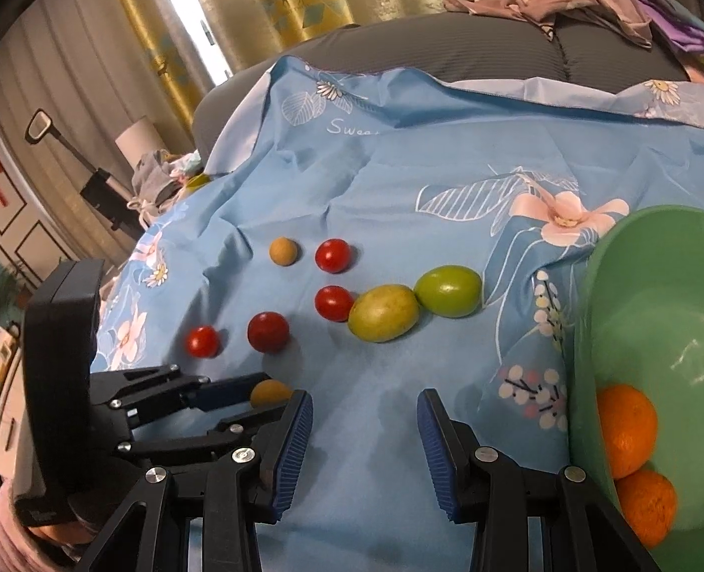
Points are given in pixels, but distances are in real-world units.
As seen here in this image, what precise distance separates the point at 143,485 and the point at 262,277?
248mm

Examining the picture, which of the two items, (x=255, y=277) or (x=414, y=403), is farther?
(x=255, y=277)

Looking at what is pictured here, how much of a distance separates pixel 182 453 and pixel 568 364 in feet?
0.60

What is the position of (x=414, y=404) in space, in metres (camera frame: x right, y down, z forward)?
(0.035, 0.066, 0.161)

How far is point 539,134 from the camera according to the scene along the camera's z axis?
313 millimetres

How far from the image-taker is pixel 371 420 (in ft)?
0.54

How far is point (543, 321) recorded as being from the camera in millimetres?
131

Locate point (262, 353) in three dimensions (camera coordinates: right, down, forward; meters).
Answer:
(-0.070, 0.051, 0.227)

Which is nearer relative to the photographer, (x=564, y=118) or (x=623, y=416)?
(x=623, y=416)

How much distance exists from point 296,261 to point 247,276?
5.5 centimetres

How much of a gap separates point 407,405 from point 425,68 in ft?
1.60

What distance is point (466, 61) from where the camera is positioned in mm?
371

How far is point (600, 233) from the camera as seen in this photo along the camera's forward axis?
6.04 inches

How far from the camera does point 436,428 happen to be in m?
0.09

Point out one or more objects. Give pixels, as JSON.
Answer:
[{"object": "grey sofa", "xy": [468, 47]}]

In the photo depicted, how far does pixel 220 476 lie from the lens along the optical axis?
0.06 m

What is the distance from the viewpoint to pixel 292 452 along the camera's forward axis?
3.11 inches

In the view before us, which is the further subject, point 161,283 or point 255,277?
point 161,283
